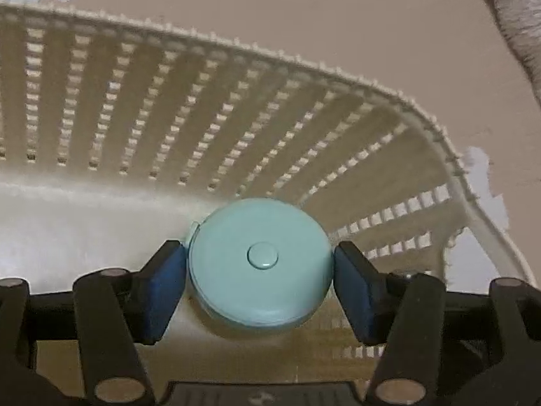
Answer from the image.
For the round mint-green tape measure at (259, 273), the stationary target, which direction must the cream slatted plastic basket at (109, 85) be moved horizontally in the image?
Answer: right
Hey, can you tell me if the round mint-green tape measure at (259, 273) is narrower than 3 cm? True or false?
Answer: false
